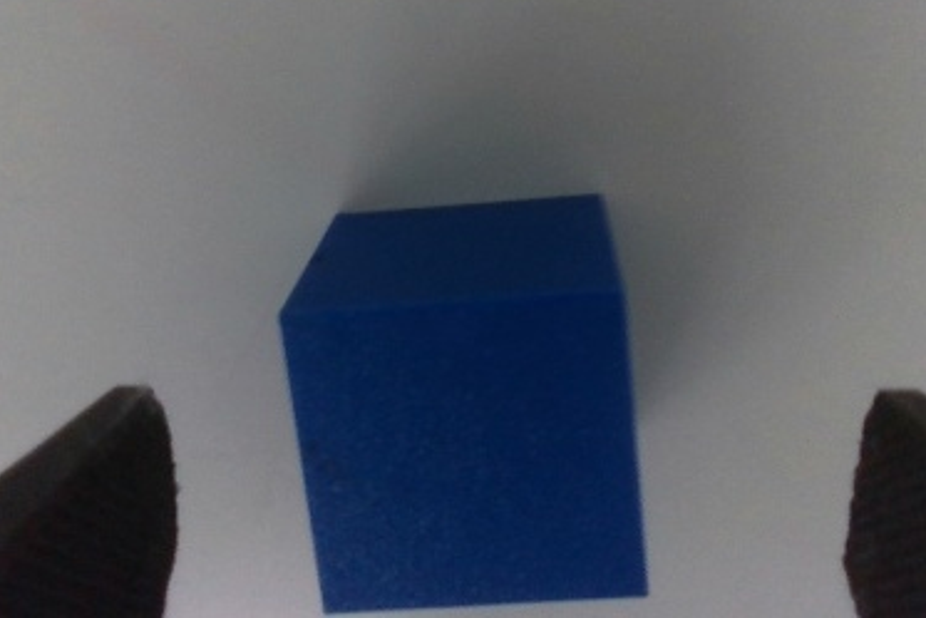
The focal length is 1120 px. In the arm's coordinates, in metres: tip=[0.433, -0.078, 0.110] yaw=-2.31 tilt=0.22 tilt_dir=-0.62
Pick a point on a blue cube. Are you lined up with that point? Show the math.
Blue cube: pixel (458, 353)
Spot straight below the gripper: (502, 366)
Gap right in the image ≈ -0.006 m
Gap up in the image ≈ 0.002 m
Image right, in the arm's axes = (cos(yaw), sin(yaw)) = (cos(-2.31), sin(-2.31)) = (-0.674, -0.739)
Image up, in the arm's axes = (-sin(yaw), cos(yaw)) = (0.739, -0.674)
Move = gap right × image right + gap up × image up = -0.006 × (-0.674, -0.739) + 0.002 × (0.739, -0.674) = (0.006, 0.003) m
Goal = tip + move = (0.433, -0.078) + (0.006, 0.003) = (0.439, -0.075) m
Length of the move = √(0.006² + 0.003²) = 0.007 m
Lined up (within 0.02 m)? 0.007 < 0.02, so yes
